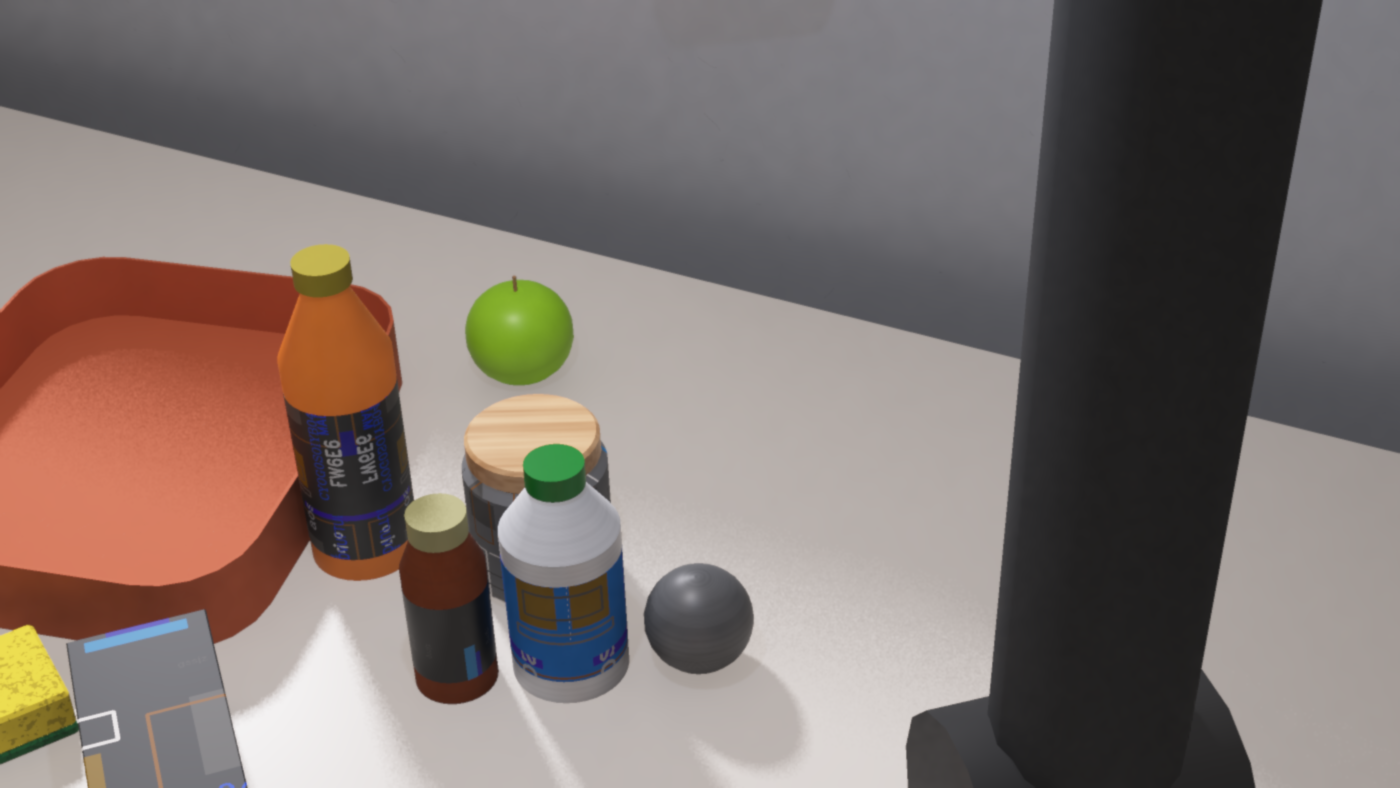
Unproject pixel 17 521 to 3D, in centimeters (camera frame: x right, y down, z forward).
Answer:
(-39.1, 7.3, 116.6)

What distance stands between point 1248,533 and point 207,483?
59.6cm

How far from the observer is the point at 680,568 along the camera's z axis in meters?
1.04

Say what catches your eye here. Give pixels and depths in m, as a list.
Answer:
- bottle (344, 421): 1.057 m

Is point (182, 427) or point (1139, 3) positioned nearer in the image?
point (1139, 3)

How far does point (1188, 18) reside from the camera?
22.94 inches

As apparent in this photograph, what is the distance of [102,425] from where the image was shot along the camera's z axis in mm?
1238

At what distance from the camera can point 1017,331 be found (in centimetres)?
134.6

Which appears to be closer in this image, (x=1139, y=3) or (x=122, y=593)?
(x=1139, y=3)

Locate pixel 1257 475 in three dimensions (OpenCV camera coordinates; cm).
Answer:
(32.1, 4.7, 117.4)

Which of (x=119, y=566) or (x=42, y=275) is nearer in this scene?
(x=119, y=566)

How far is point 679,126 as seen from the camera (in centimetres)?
138.0

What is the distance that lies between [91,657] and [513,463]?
227mm

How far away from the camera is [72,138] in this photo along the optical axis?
5.053ft

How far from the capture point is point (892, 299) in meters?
1.38

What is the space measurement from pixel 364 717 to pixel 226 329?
377 mm

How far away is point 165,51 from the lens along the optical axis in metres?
1.57

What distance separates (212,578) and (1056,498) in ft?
1.71
